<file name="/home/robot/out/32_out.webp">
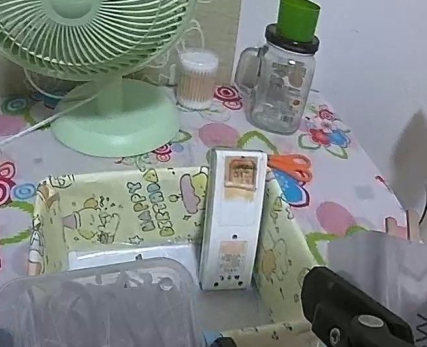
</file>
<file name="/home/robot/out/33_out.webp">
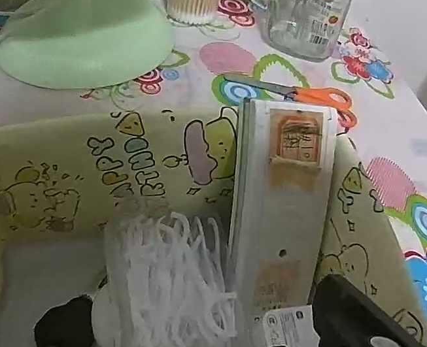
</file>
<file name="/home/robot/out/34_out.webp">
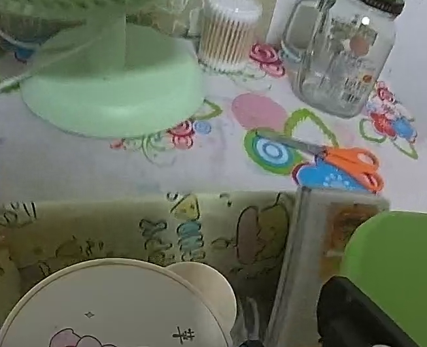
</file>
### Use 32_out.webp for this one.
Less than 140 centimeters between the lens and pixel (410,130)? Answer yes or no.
yes

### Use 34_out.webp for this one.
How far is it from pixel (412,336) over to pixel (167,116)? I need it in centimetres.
26.9 centimeters

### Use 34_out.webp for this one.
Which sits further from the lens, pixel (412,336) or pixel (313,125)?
pixel (313,125)

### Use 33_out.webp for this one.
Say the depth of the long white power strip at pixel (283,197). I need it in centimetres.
18.3 centimeters

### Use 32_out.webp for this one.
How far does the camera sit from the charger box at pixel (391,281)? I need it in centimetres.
11.6 centimeters

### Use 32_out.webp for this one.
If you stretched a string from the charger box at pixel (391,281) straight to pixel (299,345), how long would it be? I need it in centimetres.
15.4 centimeters

